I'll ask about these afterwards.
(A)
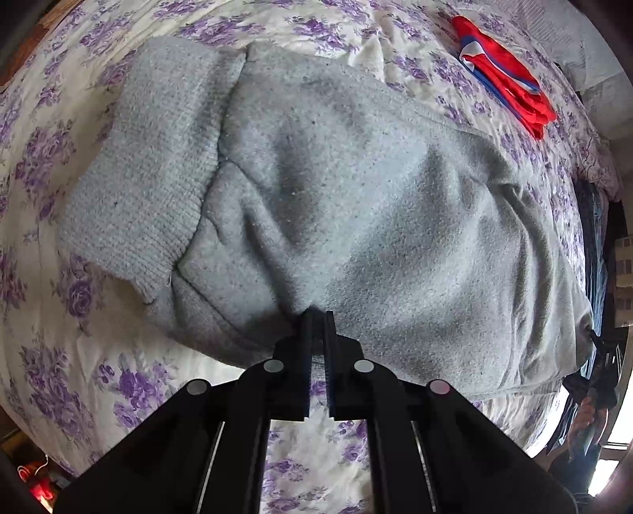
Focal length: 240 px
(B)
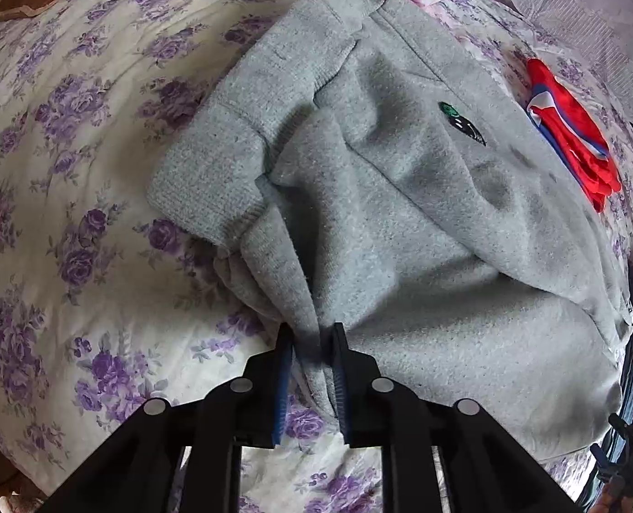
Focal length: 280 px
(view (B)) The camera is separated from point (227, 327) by 0.12 metres.
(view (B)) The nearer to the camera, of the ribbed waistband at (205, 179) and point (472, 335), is the ribbed waistband at (205, 179).
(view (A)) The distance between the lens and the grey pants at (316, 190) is 0.10 metres.
